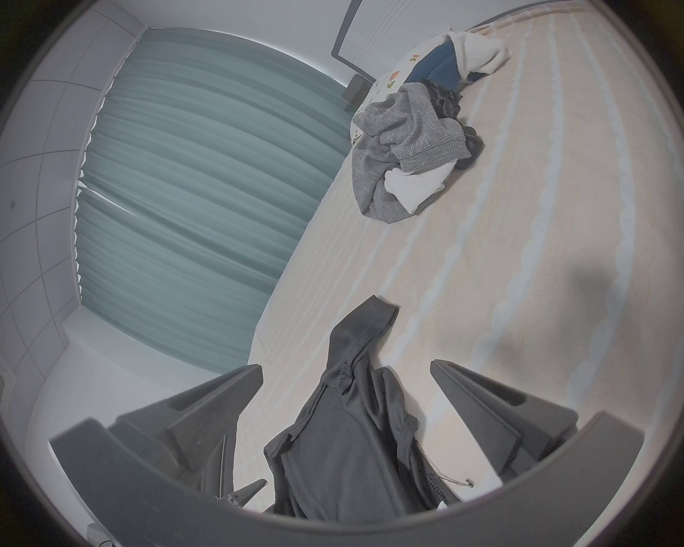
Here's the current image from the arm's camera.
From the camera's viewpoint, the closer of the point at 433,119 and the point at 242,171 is the point at 433,119.
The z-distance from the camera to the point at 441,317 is 16.2 centimetres.
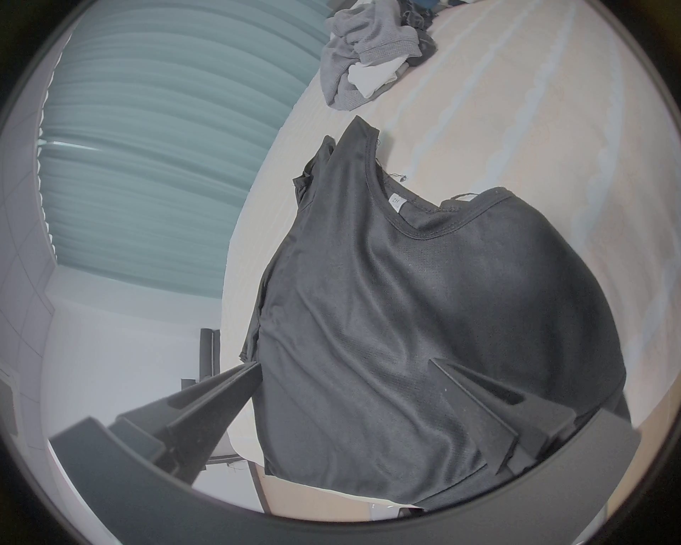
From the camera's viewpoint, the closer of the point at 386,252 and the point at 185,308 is the point at 386,252.
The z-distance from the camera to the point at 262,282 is 39.3 centimetres.
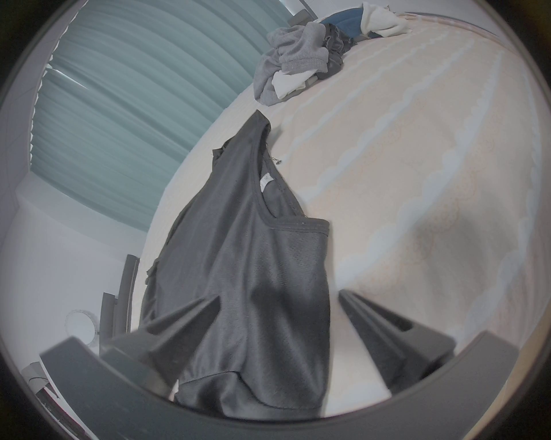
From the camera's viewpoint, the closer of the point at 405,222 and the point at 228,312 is the point at 405,222.
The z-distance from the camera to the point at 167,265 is 29.7 centimetres.
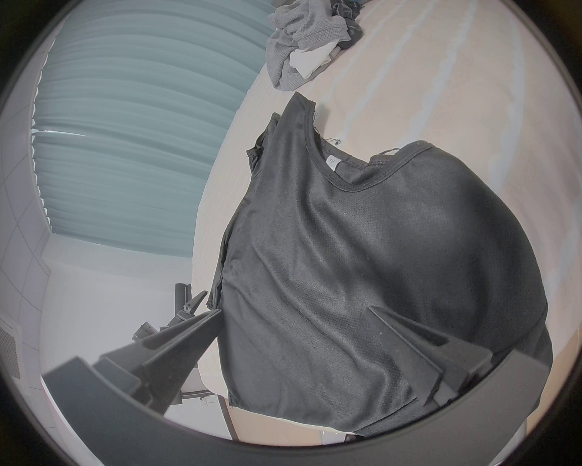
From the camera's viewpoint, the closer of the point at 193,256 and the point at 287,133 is the point at 287,133.
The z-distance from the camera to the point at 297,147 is 18.6 centimetres.
